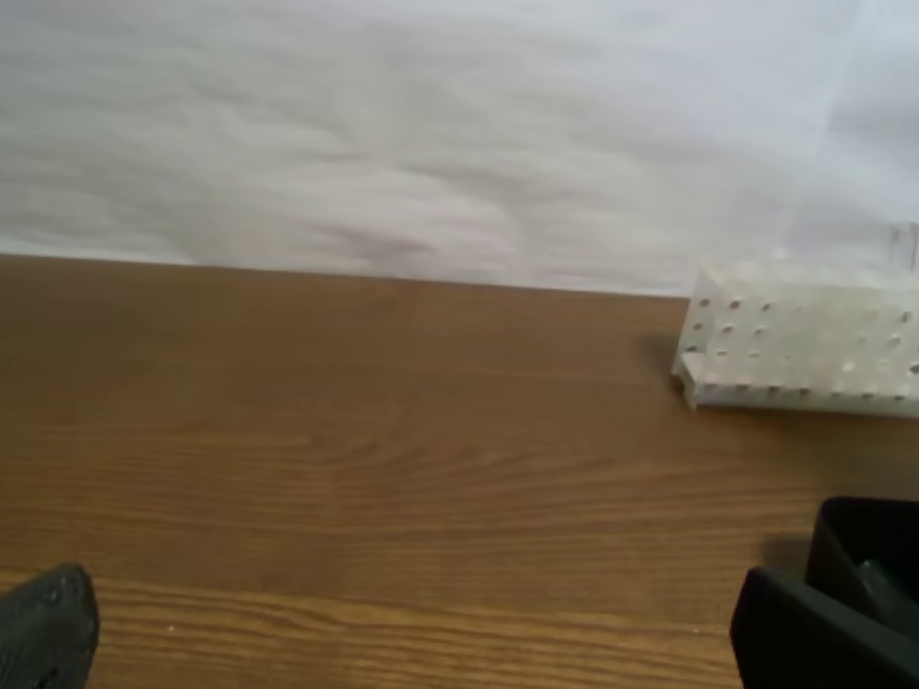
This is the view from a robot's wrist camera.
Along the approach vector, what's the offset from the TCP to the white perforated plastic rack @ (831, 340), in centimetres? Approx. 34.6 centimetres.
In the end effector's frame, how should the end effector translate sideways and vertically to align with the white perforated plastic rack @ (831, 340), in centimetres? Right 26.2 centimetres; down 10.7 centimetres.
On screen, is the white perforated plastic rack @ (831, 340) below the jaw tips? No.
